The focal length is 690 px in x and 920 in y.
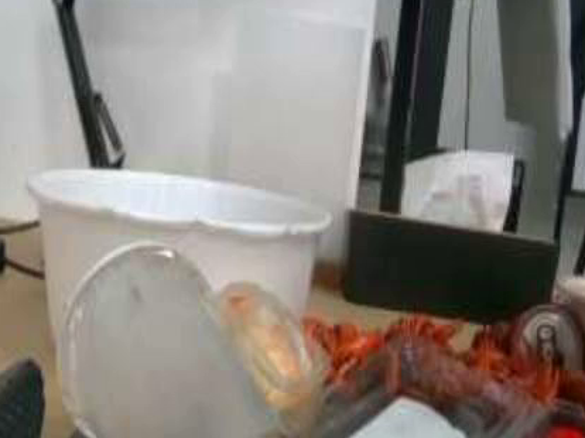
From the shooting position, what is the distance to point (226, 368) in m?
0.280

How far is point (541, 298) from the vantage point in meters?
0.740

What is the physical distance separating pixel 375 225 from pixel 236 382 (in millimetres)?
470

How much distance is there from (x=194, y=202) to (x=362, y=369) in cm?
22.6

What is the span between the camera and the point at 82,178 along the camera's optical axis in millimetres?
557

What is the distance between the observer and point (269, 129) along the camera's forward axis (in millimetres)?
814

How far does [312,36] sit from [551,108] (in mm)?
713

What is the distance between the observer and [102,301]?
0.320m

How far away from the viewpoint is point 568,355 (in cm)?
54.4

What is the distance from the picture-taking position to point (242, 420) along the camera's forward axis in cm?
25.6

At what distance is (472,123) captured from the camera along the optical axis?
8.823 feet

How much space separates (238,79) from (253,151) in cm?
6.5

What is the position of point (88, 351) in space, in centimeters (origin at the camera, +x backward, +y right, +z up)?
(-31.2, -9.5, -4.6)

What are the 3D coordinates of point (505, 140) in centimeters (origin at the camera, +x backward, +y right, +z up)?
(-269.2, 81.2, 21.6)

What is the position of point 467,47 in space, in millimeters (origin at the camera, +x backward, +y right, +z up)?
(-2533, 622, 452)

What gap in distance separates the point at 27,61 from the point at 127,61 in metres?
0.131

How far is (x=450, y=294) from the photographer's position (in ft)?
2.439

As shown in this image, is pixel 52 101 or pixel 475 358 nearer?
pixel 475 358

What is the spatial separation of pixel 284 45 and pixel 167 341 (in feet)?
1.761
